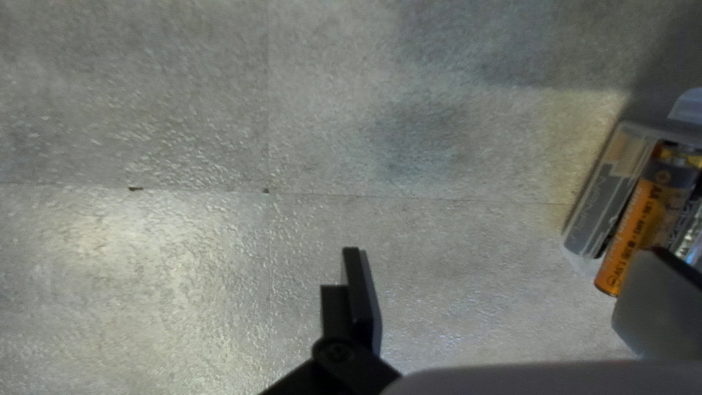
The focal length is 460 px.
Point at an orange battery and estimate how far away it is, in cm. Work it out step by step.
Pixel: (667, 181)
Edges: (611, 294), (681, 151)
Apparent size = sqrt((681 - 611)^2 + (294 - 151)^2) = 159 px
Actual size ≈ 5.5 cm
Depth = focal length * actual size / apparent size = 460 * 5.5 / 159 = 15.9 cm
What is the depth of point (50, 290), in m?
0.212
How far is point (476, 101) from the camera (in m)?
0.168
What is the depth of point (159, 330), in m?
0.223
